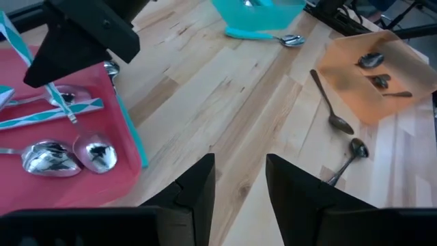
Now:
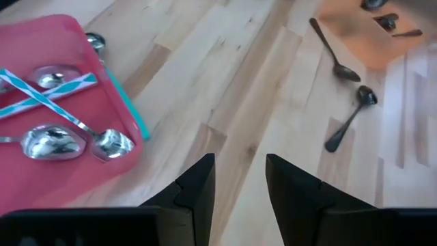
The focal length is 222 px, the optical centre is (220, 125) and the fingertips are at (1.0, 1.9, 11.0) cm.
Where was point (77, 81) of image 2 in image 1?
[85, 104]
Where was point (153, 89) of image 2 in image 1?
[158, 119]
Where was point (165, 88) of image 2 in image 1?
[169, 119]
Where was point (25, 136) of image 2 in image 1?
[27, 149]
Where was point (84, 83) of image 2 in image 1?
[90, 106]
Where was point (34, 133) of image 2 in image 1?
[36, 148]
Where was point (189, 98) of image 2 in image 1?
[190, 132]
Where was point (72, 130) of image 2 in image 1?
[72, 149]
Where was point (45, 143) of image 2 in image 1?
[44, 158]
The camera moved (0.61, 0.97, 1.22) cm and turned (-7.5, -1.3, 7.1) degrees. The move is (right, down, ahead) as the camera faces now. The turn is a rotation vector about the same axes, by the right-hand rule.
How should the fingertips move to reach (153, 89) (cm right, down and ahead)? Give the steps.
Same point in image 1: (158, 119)
Lens distortion: small
With the camera's turn undone = (158, 119) rotated by (7.5, 1.3, -7.1) degrees = (161, 97)
Parallax in x = 161 - 153 = 8 px, too small to triangulate
Depth ≈ 30.3 cm
Right of the camera = (x - centre x) × depth / focal length = (153 - 220) × 30.3 / 222 = -9.1 cm
Down from the camera = (y - centre y) × depth / focal length = (89 - 125) × 30.3 / 222 = -4.9 cm
From the fingertips = (right, down, depth) - fingertips = (-9.1, -4.9, 30.3) - (1.0, 1.9, 11.0) = (-10.1, -6.8, 19.3) cm
Between the fingers? no
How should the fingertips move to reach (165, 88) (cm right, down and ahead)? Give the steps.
Same point in image 1: (169, 119)
Lens distortion: small
With the camera's turn undone = (169, 119) rotated by (7.5, 1.3, -7.1) degrees = (172, 96)
Parallax in y = 96 - 88 = 8 px, too small to triangulate
Depth ≈ 30.8 cm
Right of the camera = (x - centre x) × depth / focal length = (165 - 220) × 30.8 / 222 = -7.6 cm
Down from the camera = (y - centre y) × depth / focal length = (88 - 125) × 30.8 / 222 = -5.1 cm
From the fingertips = (right, down, depth) - fingertips = (-7.6, -5.1, 30.8) - (1.0, 1.9, 11.0) = (-8.6, -7.0, 19.8) cm
Between the fingers? no
